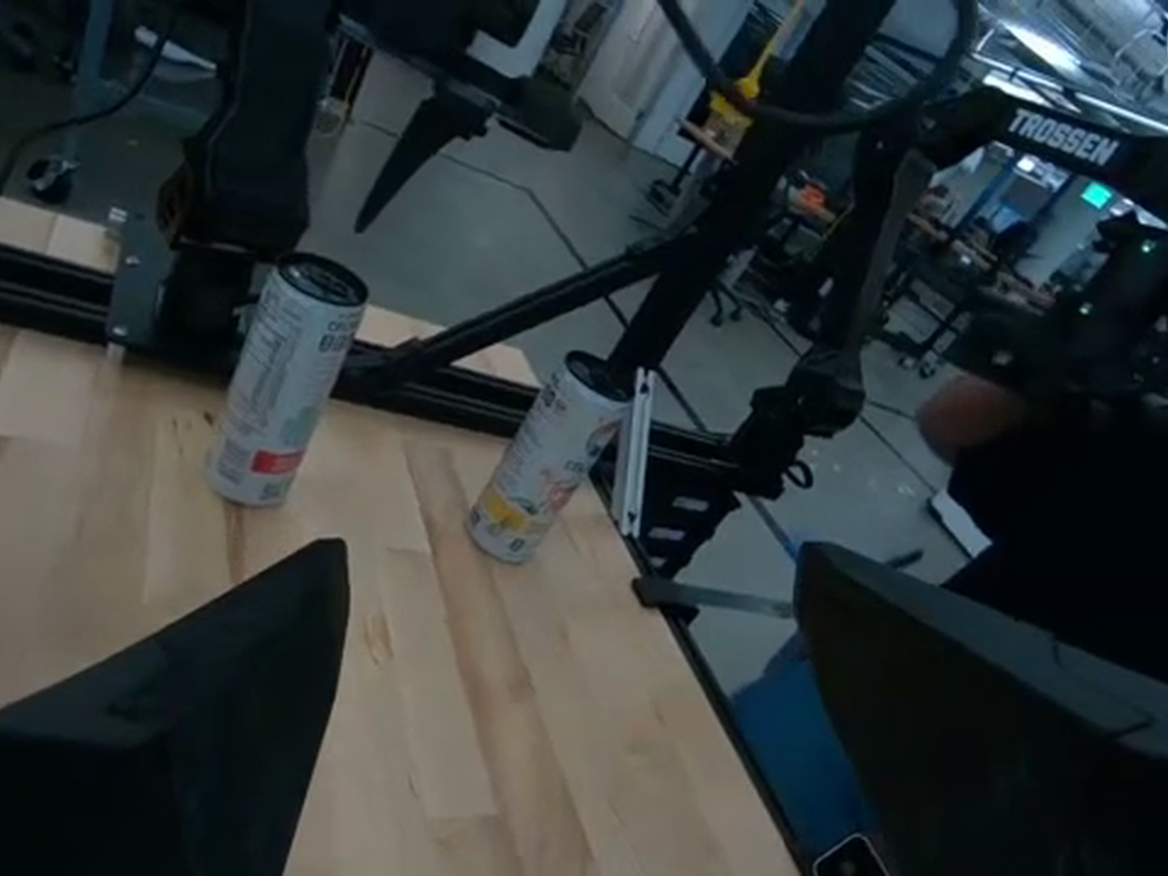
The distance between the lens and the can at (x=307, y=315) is 0.430 metres.
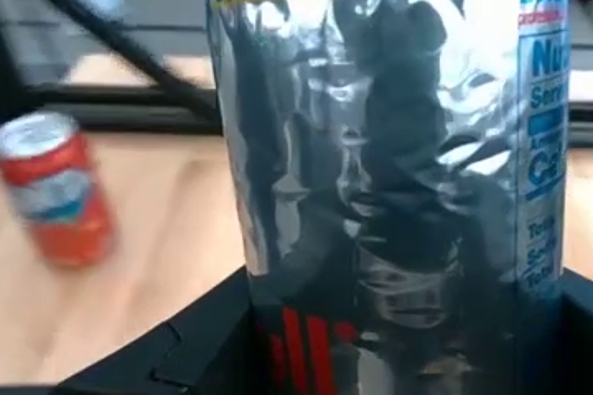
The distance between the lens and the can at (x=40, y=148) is 0.382 metres.
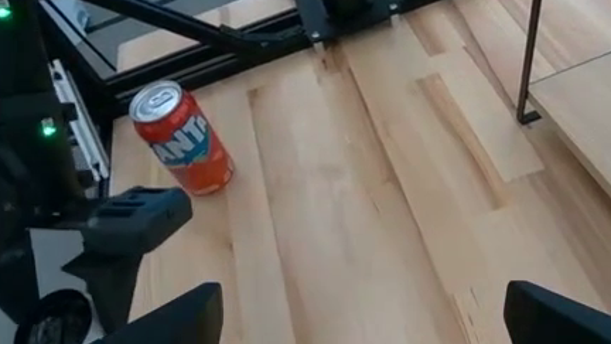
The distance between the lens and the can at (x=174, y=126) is 0.437 metres.
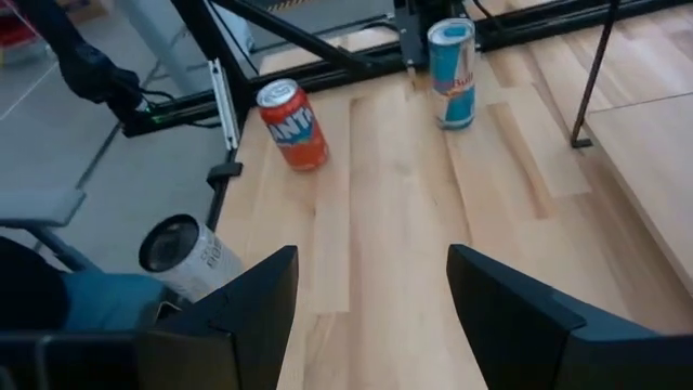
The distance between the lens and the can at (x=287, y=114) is 0.434 metres.
